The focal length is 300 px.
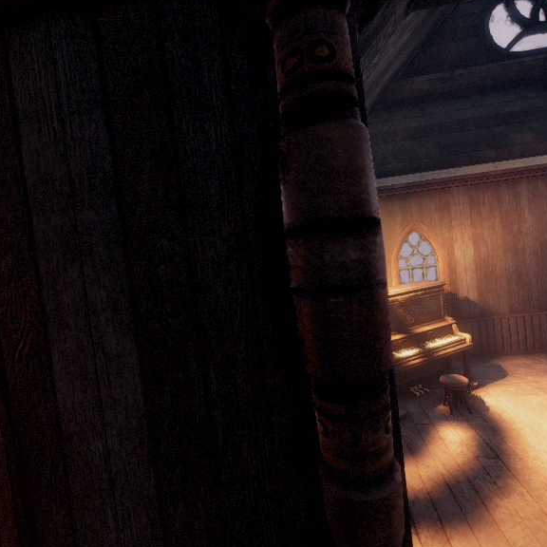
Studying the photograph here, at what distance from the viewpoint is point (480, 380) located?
5547 millimetres

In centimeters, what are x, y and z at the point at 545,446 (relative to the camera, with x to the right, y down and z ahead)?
(338, 214, 371)

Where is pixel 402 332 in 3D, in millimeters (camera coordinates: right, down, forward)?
(2261, 1022, 5259)

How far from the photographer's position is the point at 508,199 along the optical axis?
20.5ft

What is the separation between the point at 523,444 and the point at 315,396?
184 inches

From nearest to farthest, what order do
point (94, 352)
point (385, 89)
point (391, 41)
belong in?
1. point (94, 352)
2. point (391, 41)
3. point (385, 89)

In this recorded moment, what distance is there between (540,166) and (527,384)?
4377mm

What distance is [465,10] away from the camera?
6.10m

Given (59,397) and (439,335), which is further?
(439,335)

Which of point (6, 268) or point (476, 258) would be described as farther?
point (476, 258)

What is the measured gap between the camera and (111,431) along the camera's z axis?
121cm

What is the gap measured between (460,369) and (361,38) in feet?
20.3

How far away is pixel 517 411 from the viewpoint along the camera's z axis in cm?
447

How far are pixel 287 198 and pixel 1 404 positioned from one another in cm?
141

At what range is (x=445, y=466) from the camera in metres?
3.64

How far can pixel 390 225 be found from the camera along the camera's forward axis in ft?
21.8

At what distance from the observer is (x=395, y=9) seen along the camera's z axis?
3.20 metres

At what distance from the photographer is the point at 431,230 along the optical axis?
21.5ft

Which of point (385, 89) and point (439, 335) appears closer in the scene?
point (439, 335)

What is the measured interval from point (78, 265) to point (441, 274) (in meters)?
6.95

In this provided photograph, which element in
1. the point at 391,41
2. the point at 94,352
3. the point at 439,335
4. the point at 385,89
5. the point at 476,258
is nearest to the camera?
the point at 94,352

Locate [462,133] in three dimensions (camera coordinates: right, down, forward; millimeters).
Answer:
(4118, -3048, 6312)

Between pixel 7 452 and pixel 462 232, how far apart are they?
7.51 metres
